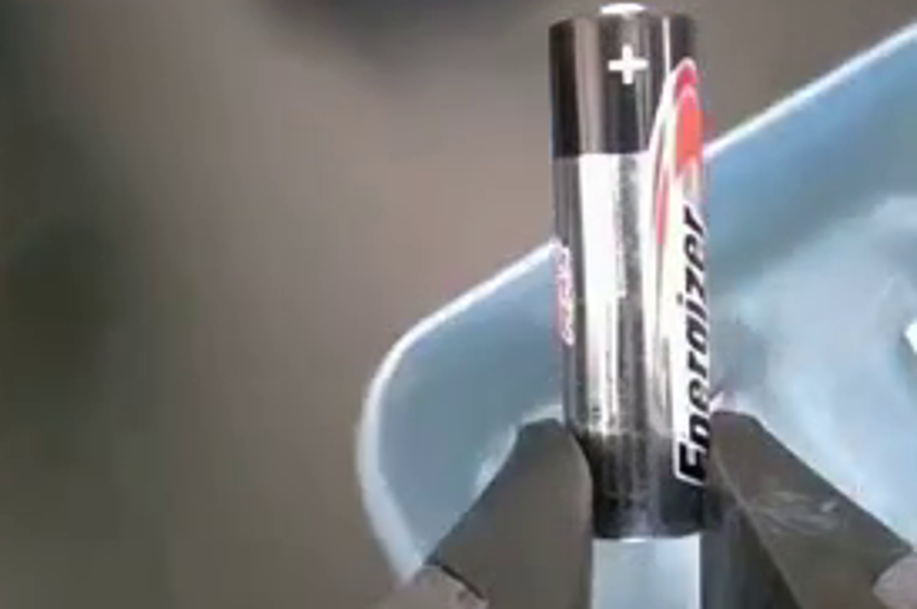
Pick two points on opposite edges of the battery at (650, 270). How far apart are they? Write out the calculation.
Actual size ≈ 1.4 cm
Edge pixels: (555, 273), (703, 269)
Apparent size = √((703 − 555)² + (273 − 269)²) = 148 px
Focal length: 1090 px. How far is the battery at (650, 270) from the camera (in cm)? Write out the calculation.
Distance = focal length × actual size / apparent size = 1090 × 1.4 / 148 = 10.3 cm
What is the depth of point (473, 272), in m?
0.342
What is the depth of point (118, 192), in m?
0.366
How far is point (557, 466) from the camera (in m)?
0.094
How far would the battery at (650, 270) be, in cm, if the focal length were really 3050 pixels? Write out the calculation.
Distance = focal length × actual size / apparent size = 3050 × 1.4 / 148 = 28.9 cm
